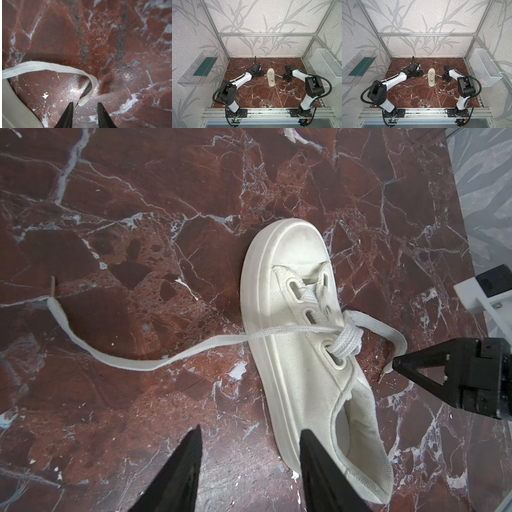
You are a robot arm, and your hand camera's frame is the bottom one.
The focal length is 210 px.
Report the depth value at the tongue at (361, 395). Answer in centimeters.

18.5

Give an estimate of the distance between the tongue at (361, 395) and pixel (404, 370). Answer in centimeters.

13.7

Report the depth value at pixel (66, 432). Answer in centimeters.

15.7

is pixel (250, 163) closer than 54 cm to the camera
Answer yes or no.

Yes

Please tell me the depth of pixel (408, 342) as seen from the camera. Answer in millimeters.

346

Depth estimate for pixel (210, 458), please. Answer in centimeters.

19.9

